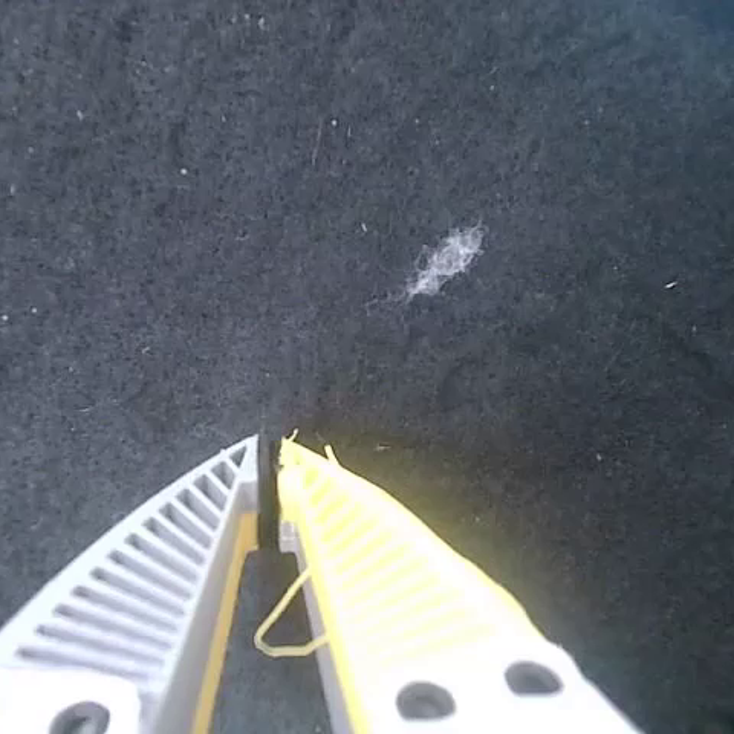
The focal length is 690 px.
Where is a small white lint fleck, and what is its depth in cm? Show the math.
Position in the image: (447, 262)
Edges: (408, 296), (482, 227)
Apparent size = sqrt((482 - 408)**2 + (296 - 227)**2) = 101 px
Real size ~ 2.0 cm
Depth = focal length * real size / apparent size = 690 * 2.0 / 101 = 13.7 cm
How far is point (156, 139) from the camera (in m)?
0.14
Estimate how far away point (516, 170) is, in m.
0.14
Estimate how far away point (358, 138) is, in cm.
13.7
